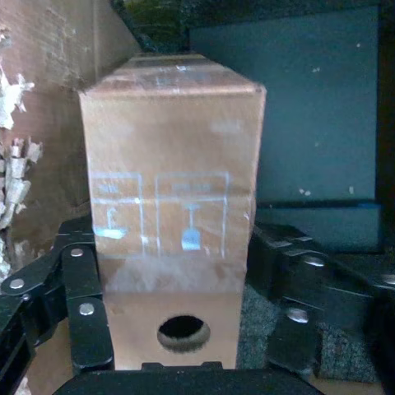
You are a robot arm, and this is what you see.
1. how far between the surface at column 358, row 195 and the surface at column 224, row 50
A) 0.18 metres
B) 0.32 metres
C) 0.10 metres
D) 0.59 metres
A
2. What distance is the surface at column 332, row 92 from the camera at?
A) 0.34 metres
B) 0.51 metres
A
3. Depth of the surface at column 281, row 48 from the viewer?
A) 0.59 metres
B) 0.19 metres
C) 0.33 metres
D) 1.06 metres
C
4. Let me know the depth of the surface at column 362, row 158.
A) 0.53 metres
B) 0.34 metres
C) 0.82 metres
B
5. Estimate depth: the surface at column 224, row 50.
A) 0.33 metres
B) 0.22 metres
A
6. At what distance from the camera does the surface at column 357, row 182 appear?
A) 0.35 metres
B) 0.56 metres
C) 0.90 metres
A
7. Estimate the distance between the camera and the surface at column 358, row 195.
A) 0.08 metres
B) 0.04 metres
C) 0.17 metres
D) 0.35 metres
D
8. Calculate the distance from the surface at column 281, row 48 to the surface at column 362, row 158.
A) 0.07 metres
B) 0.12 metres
B
